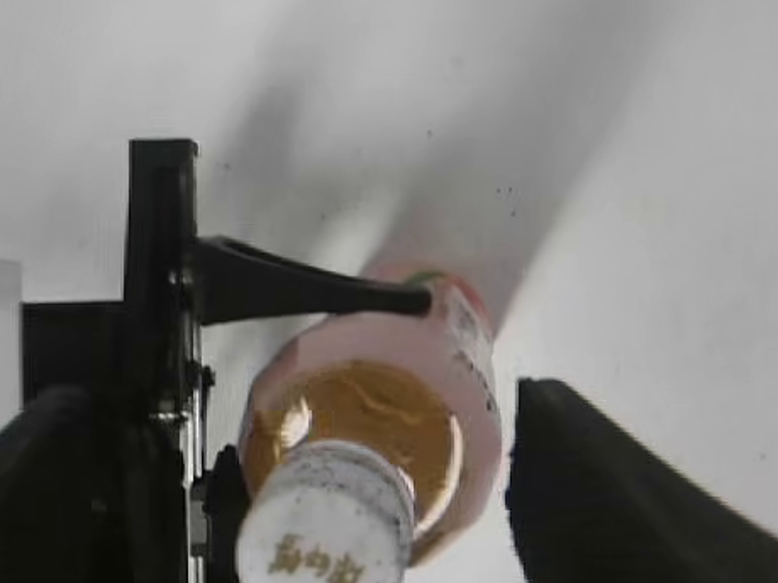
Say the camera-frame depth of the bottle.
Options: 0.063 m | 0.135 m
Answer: 0.135 m
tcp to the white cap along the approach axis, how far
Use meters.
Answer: 0.006 m
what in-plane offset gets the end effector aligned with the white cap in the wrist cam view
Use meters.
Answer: right 0.004 m, down 0.020 m
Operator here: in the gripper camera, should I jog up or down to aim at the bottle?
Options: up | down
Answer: down
